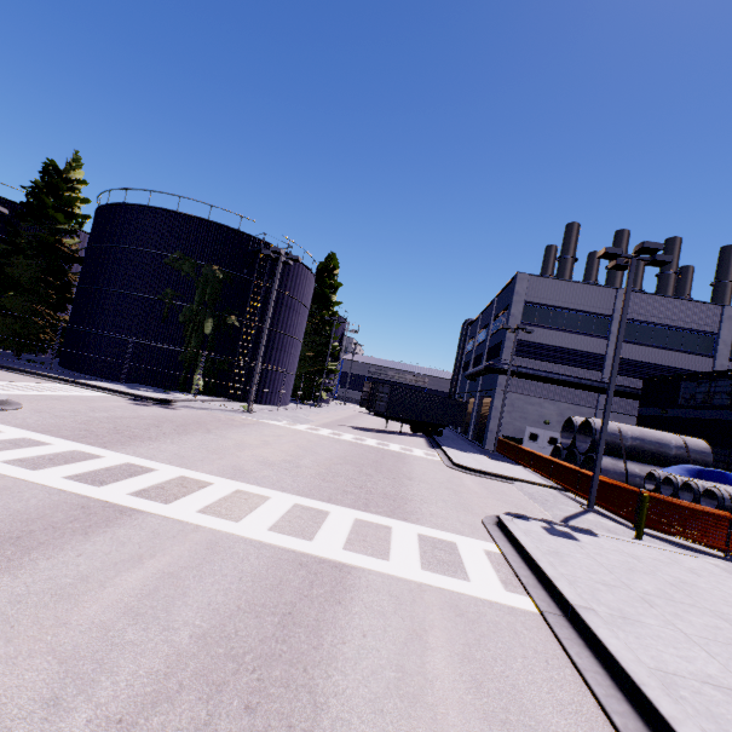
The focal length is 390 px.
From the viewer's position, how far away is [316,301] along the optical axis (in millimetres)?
44480

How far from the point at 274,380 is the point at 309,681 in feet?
94.8

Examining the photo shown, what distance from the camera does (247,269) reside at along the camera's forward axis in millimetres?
28469

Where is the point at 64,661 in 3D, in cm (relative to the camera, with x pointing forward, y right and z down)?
(326, -260, 255)

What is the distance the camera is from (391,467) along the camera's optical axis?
1565 centimetres

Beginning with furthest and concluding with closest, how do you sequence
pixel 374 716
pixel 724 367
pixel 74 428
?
pixel 724 367 > pixel 74 428 > pixel 374 716

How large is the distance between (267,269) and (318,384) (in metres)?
19.7

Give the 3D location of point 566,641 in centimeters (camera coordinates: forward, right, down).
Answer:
(512, 267, 368)

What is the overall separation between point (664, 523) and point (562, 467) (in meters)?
5.99

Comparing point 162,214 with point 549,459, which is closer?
point 549,459

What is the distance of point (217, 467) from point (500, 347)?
2930 cm

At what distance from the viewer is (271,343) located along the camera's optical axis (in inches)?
1208

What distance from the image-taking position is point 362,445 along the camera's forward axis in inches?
796

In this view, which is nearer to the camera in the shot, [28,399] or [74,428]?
[74,428]

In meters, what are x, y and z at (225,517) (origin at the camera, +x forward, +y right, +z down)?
(7.10, -2.60, 2.81)

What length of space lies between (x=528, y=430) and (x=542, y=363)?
563 centimetres

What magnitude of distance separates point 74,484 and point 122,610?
14.0 feet

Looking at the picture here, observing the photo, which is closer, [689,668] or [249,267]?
[689,668]

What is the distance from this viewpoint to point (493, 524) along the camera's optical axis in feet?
33.1

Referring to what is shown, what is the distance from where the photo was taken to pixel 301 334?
116 feet

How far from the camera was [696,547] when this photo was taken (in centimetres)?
1206

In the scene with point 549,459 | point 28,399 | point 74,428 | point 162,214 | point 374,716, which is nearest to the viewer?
point 374,716

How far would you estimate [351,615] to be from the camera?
15.8ft
